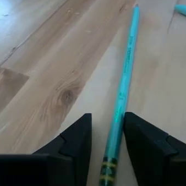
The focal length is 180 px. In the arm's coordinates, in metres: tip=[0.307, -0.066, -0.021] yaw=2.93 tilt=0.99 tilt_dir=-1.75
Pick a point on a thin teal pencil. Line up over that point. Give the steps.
Thin teal pencil: pixel (123, 94)
Where the gripper would land: (109, 121)
Error right in the picture ≈ 0.010 m
Error up in the picture ≈ 0.016 m
Picture right, in the arm's axes = (cos(yaw), sin(yaw)) = (cos(2.93), sin(2.93)) = (-0.978, 0.210)
Picture up, in the arm's axes = (-sin(yaw), cos(yaw)) = (-0.210, -0.978)
Move = error right × picture right + error up × picture up = 0.010 × (-0.978, 0.210) + 0.016 × (-0.210, -0.978) = (-0.013, -0.014) m
Target = tip + move = (0.307, -0.066) + (-0.013, -0.014) = (0.294, -0.080) m
Length of the move = √((-0.013)² + (-0.014)²) = 0.019 m
Lined up before the move (within 0.02 m)? 0.019 < 0.02, so yes
